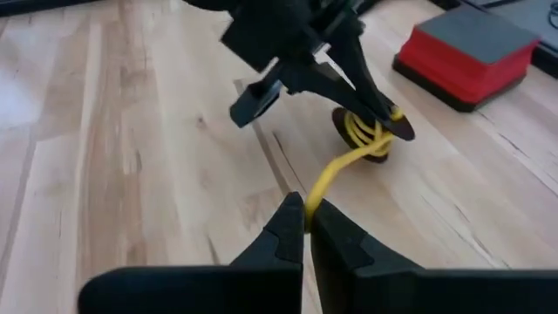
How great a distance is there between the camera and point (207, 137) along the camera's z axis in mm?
295

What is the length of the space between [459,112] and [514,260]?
16.1 centimetres

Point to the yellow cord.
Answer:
[329,169]

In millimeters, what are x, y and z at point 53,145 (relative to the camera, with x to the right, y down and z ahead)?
(-241, -14, 297)

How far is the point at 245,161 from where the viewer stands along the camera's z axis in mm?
274

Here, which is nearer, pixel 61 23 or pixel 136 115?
pixel 136 115

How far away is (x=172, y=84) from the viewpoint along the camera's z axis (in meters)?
0.352

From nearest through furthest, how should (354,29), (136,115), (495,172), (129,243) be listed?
(354,29) < (129,243) < (495,172) < (136,115)

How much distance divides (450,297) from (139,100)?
365 millimetres

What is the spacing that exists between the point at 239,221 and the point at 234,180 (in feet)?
0.140

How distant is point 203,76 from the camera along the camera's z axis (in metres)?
0.359

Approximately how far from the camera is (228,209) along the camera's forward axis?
0.243m

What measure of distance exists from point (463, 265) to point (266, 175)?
17.1 centimetres

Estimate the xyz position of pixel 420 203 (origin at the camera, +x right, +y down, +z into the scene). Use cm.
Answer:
(12.0, 3.9, 24.0)

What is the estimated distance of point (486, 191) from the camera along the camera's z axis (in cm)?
24.5

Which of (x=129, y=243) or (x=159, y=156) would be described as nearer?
(x=129, y=243)

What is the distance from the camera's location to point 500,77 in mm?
291

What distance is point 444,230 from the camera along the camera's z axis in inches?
8.84
